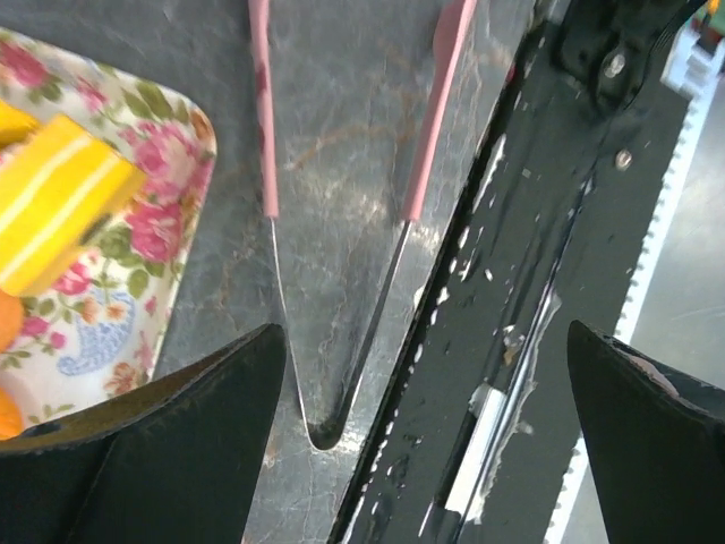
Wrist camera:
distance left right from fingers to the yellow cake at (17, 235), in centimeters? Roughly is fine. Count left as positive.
15
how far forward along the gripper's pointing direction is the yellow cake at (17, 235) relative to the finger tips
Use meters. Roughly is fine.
0.04
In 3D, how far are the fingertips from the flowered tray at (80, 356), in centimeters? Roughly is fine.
16
